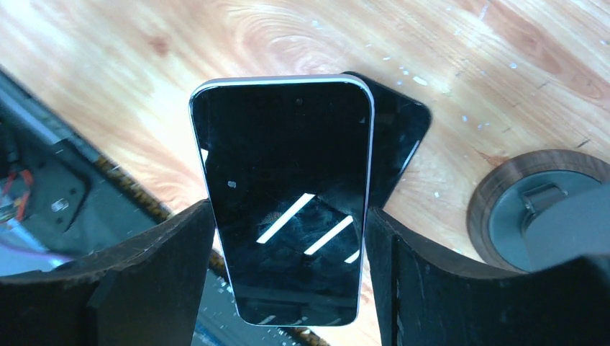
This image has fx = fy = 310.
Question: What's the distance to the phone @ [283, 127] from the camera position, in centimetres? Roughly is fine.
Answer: 12cm.

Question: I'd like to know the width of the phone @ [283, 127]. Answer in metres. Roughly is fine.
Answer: That'd be about 0.07m.

